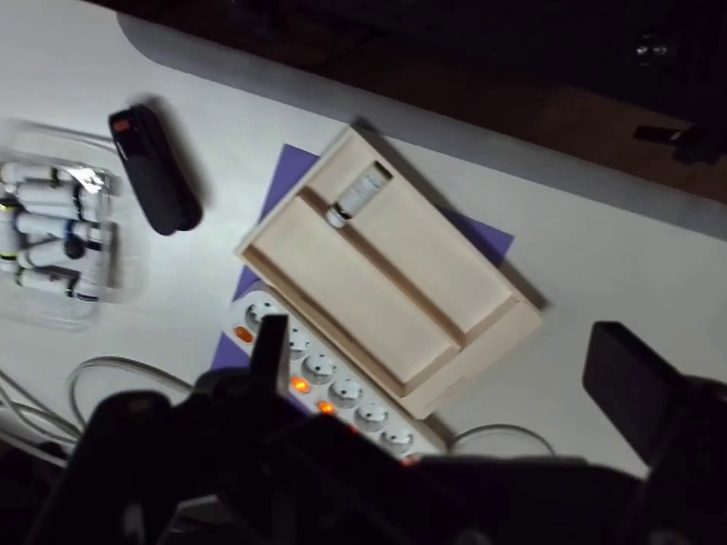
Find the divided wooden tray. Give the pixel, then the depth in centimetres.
(402, 302), 62 cm
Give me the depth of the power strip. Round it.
About 65 cm.
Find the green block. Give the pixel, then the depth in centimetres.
This image doesn't seem to have a green block in it.
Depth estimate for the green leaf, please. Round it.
This photo doesn't show any green leaf.
